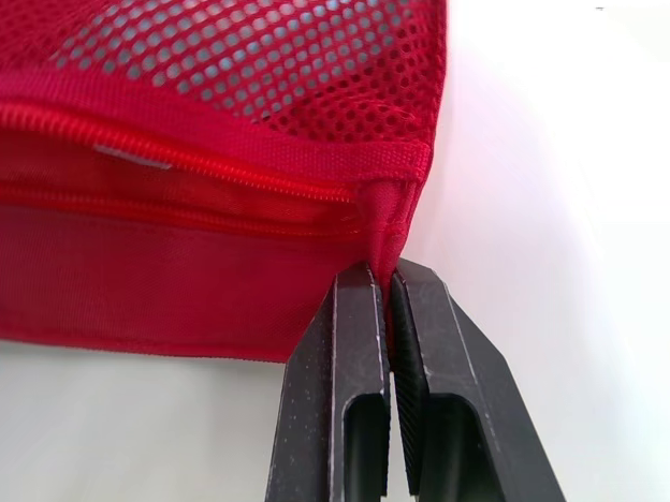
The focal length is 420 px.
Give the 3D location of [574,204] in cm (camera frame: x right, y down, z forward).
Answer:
(7.5, -1.5, 13.0)

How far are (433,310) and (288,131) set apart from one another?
5.7cm

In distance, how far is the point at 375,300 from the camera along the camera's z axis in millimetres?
72

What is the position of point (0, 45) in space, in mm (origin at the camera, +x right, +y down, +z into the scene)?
(-83, -51, 102)

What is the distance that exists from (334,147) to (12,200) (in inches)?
3.10

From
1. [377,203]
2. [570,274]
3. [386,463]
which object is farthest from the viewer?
[570,274]

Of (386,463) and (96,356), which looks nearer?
(386,463)

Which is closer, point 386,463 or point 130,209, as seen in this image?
point 386,463

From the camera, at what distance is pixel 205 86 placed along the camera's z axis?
98mm

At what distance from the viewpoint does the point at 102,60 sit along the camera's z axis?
0.293ft

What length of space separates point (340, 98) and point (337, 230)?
34 mm

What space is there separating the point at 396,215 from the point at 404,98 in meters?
0.04

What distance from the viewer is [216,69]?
10.0cm

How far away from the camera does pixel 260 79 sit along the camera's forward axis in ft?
0.34

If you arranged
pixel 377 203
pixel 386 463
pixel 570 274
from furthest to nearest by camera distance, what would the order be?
pixel 570 274 > pixel 377 203 > pixel 386 463

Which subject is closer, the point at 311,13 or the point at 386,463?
the point at 386,463

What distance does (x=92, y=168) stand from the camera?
96 millimetres

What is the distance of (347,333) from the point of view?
66 mm

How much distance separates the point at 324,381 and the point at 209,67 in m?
0.08

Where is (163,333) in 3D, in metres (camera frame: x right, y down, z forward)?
(-0.044, 0.021, 0.106)

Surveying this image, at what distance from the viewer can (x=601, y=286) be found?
0.12 meters

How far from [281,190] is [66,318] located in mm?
66

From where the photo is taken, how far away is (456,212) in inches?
5.01
